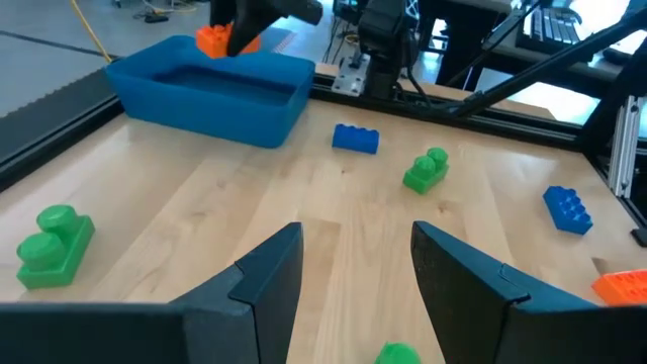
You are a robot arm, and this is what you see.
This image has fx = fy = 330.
Please tell me the depth of the blue block located at x=354, y=138 as seen from the camera.
(A) 80.7 centimeters
(B) 141.5 centimeters
(C) 26.2 centimeters
(D) 46.0 centimeters
Answer: D
In this image, is the small blue studded plastic brick located at x=571, y=218 narrower than 9 centimeters?
(A) Yes
(B) No
Answer: A
Taking depth into account, what's the distance between the green block located at x=53, y=249 and the small blue studded plastic brick located at x=571, y=218?
(A) 52.1 centimeters
(B) 95.6 centimeters
Answer: A
How long is the small blue studded plastic brick located at x=571, y=218, as best you can tell?
(A) 12.2 centimeters
(B) 6.8 centimeters
(C) 3.8 centimeters
(D) 21.9 centimeters
Answer: B
